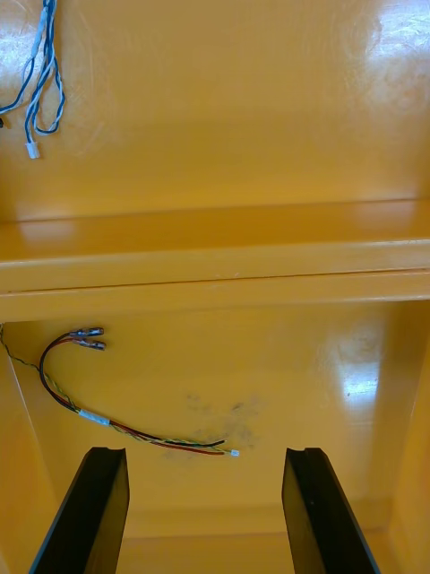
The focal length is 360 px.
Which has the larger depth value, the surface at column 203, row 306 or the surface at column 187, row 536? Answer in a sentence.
Of the surface at column 203, row 306 and the surface at column 187, row 536, the more distant from the viewpoint is the surface at column 187, row 536.
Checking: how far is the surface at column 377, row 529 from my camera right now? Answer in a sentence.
In this image, the depth of the surface at column 377, row 529 is roughly 32.7 centimeters.
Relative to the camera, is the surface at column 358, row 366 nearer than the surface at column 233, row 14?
nope
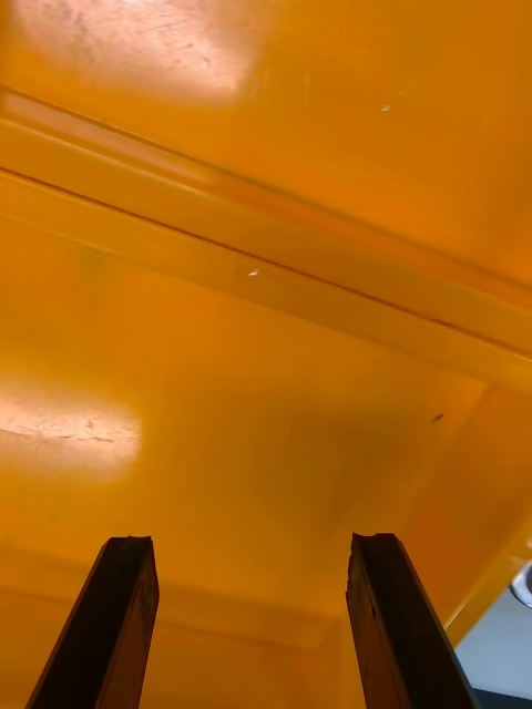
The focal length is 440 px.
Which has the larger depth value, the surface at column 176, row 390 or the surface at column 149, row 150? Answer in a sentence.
Of the surface at column 176, row 390 and the surface at column 149, row 150, the more distant from the viewpoint is the surface at column 176, row 390.
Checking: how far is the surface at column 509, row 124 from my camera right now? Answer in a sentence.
In this image, the depth of the surface at column 509, row 124 is roughly 19.1 centimeters.
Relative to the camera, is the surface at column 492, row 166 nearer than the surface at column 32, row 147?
nope
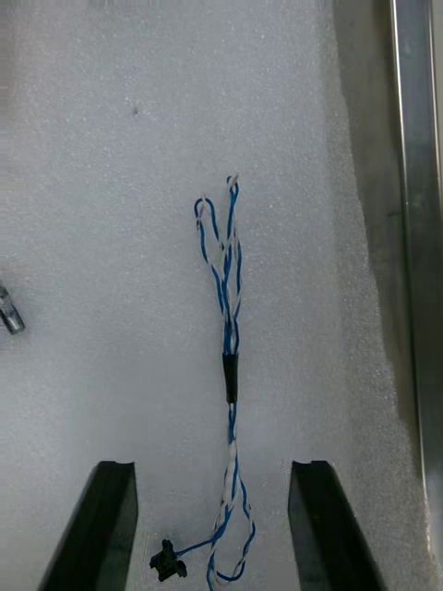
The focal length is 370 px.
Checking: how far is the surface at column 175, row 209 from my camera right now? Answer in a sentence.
In this image, the depth of the surface at column 175, row 209 is roughly 13.0 centimeters.
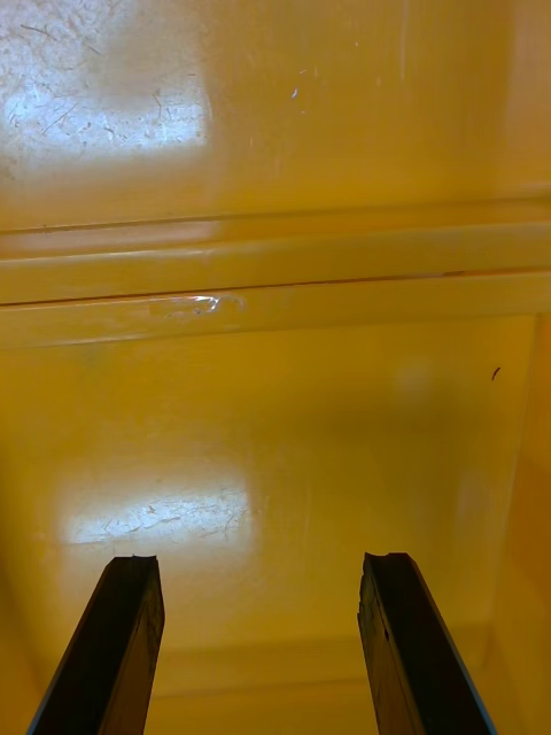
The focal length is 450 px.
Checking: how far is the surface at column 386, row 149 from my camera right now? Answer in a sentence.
In this image, the depth of the surface at column 386, row 149 is roughly 19.5 centimeters.
